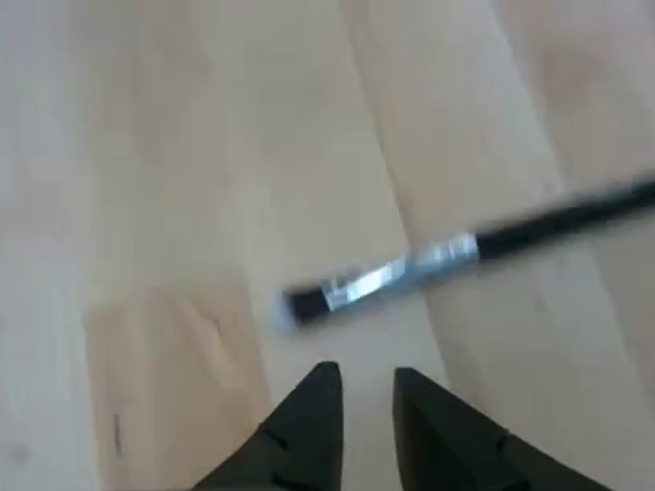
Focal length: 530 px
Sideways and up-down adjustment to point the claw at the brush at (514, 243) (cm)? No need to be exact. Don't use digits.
Right by four centimetres, up by two centimetres.
